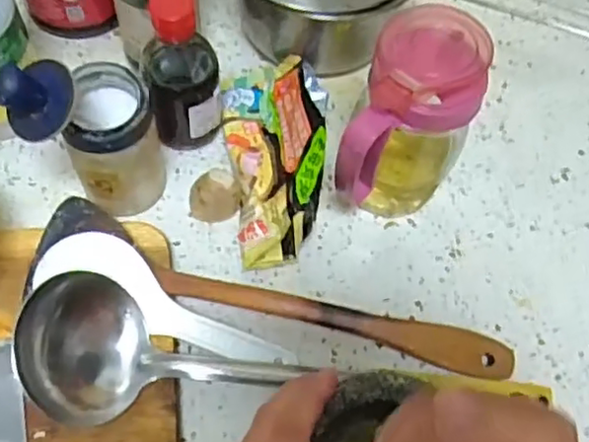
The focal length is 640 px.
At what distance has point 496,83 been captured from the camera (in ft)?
1.969

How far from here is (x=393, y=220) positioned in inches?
20.73

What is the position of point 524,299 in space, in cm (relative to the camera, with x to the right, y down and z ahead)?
(17.8, 6.1, 50.3)

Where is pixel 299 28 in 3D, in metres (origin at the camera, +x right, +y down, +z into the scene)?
(0.004, -0.165, 0.547)

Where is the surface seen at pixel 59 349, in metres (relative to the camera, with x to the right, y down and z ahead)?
(-0.142, 0.078, 0.381)

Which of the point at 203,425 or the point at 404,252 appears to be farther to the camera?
the point at 404,252

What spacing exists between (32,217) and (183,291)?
0.486 ft

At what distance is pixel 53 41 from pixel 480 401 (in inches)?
19.72

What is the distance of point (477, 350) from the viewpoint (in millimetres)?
468

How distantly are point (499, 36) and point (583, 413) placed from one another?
0.356 m

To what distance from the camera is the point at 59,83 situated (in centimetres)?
37.7

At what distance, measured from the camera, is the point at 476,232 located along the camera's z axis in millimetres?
528

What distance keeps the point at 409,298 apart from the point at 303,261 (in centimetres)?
8.7

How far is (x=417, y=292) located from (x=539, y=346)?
9.7cm

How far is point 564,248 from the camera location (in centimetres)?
52.7

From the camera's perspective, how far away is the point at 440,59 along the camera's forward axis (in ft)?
1.367

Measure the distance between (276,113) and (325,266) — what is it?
140 millimetres

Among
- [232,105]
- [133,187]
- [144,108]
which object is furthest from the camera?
[232,105]

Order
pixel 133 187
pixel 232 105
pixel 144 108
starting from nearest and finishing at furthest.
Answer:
pixel 144 108 < pixel 133 187 < pixel 232 105

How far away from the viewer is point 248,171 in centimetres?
50.6

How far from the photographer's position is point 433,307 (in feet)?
1.622

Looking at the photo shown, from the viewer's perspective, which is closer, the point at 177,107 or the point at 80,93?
the point at 80,93

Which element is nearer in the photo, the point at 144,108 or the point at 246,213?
the point at 144,108
